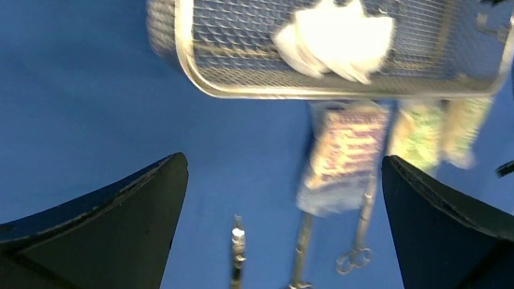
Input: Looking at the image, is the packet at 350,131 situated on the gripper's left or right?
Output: right
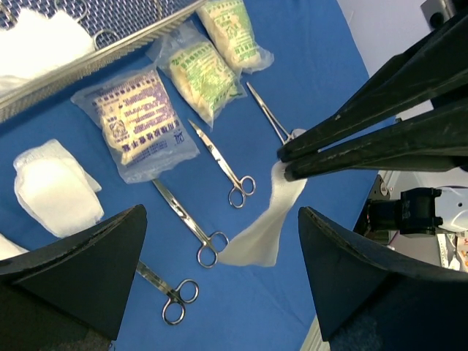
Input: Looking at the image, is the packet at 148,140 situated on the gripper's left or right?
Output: left
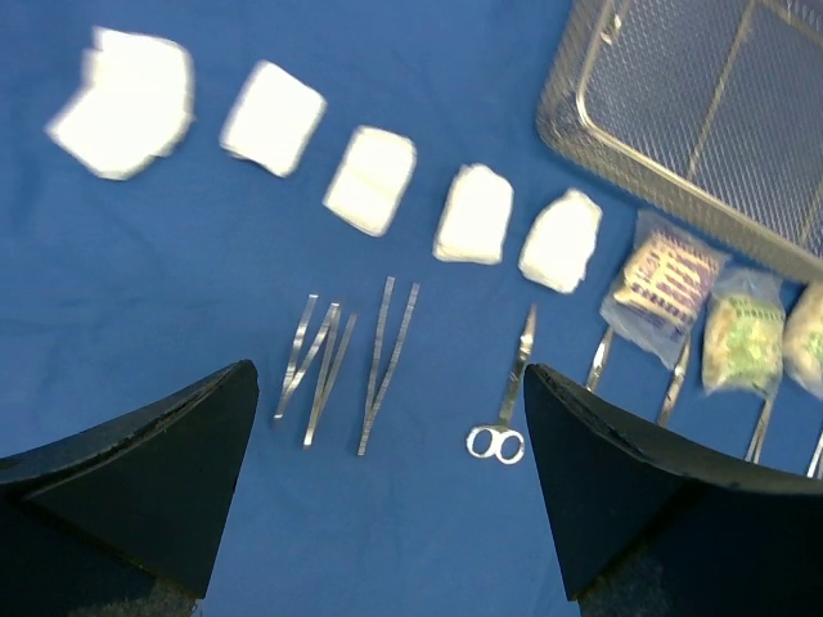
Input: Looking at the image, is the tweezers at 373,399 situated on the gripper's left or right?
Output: left
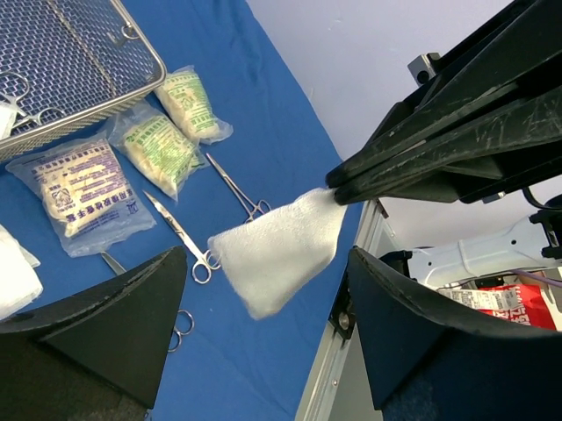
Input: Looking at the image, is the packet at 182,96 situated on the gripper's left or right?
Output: left
